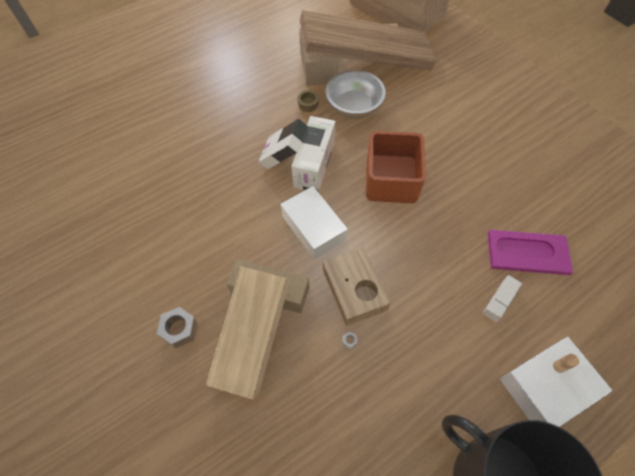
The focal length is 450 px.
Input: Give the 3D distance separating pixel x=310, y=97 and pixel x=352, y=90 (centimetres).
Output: around 6.9 centimetres
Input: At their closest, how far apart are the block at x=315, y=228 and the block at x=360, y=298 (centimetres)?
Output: around 1.8 centimetres
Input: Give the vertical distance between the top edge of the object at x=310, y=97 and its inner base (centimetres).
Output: around 1.1 centimetres
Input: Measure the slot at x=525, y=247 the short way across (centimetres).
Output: around 2.6 centimetres
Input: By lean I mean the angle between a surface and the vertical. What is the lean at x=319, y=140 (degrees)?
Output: around 90°
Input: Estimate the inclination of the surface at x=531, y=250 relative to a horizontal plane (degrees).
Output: around 0°
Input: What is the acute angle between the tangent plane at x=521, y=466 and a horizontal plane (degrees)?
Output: around 0°
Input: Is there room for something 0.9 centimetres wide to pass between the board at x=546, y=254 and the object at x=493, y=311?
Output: yep
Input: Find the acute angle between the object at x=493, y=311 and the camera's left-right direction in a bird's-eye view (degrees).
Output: around 52°
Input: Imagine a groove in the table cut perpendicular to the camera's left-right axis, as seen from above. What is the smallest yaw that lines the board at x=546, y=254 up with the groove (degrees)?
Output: around 83°
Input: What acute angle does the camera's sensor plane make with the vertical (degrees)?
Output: around 62°
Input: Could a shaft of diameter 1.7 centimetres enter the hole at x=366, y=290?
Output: yep
